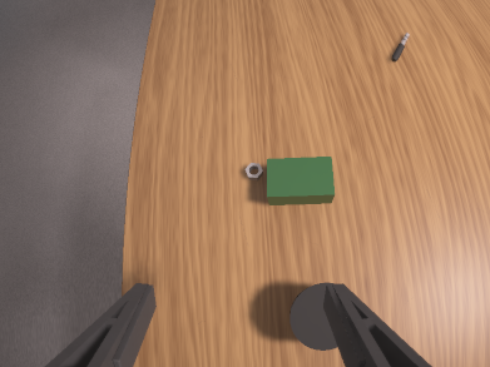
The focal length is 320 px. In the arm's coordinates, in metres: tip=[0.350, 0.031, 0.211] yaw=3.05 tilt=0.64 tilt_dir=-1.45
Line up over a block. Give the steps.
Block: pixel (300, 180)
Spot straight below the gripper: (269, 298)
Gap right in the image ≈ 0.032 m
Gap up in the image ≈ 0.105 m
Image right, in the arm's axes = (cos(yaw), sin(yaw)) = (cos(3.05), sin(3.05)) = (-0.996, 0.091)
Image up, in the arm's axes = (-sin(yaw), cos(yaw)) = (-0.091, -0.996)
Move = gap right × image right + gap up × image up = 0.032 × (-0.996, 0.091) + 0.105 × (-0.091, -0.996) = (-0.041, -0.102) m
Target = tip + move = (0.350, 0.031) + (-0.041, -0.102) = (0.309, -0.071) m
Length of the move = √((-0.041)² + (-0.102)²) = 0.110 m
Lined up before the move (within 0.02 m)? 0.110 ≥ 0.02, so no
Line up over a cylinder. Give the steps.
Cylinder: pixel (312, 318)
Spot straight below the gripper: (269, 298)
Gap right in the image ≈ 0.037 m
Gap up in the image ≈ -0.019 m
Image right, in the arm's axes = (cos(yaw), sin(yaw)) = (cos(3.05), sin(3.05)) = (-0.996, 0.091)
Image up, in the arm's axes = (-sin(yaw), cos(yaw)) = (-0.091, -0.996)
Move = gap right × image right + gap up × image up = 0.037 × (-0.996, 0.091) + (-0.019) × (-0.091, -0.996) = (-0.035, 0.022) m
Target = tip + move = (0.350, 0.031) + (-0.035, 0.022) = (0.315, 0.053) m
Length of the move = √((-0.035)² + 0.022²) = 0.041 m
Lined up before the move (within 0.02 m)? 0.041 ≥ 0.02, so no
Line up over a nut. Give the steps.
Nut: pixel (253, 167)
Spot straight below the gripper: (269, 298)
Gap right in the image ≈ -0.013 m
Gap up in the image ≈ 0.133 m
Image right, in the arm's axes = (cos(yaw), sin(yaw)) = (cos(3.05), sin(3.05)) = (-0.996, 0.091)
Image up, in the arm's axes = (-sin(yaw), cos(yaw)) = (-0.091, -0.996)
Move = gap right × image right + gap up × image up = -0.013 × (-0.996, 0.091) + 0.133 × (-0.091, -0.996) = (0.001, -0.134) m
Target = tip + move = (0.350, 0.031) + (0.001, -0.134) = (0.351, -0.103) m
Length of the move = √(0.001² + (-0.134)²) = 0.134 m
Lined up before the move (within 0.02 m)? 0.134 ≥ 0.02, so no
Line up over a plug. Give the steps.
Plug: pixel (400, 48)
Spot straight below the gripper: (269, 298)
Gap right in the image ≈ 0.188 m
Gap up in the image ≈ 0.286 m
Image right, in the arm's axes = (cos(yaw), sin(yaw)) = (cos(3.05), sin(3.05)) = (-0.996, 0.091)
Image up, in the arm's axes = (-sin(yaw), cos(yaw)) = (-0.091, -0.996)
Move = gap right × image right + gap up × image up = 0.188 × (-0.996, 0.091) + 0.286 × (-0.091, -0.996) = (-0.213, -0.268) m
Target = tip + move = (0.350, 0.031) + (-0.213, -0.268) = (0.137, -0.237) m
Length of the move = √((-0.213)² + (-0.268)²) = 0.342 m
Lined up before the move (within 0.02 m)? 0.342 ≥ 0.02, so no
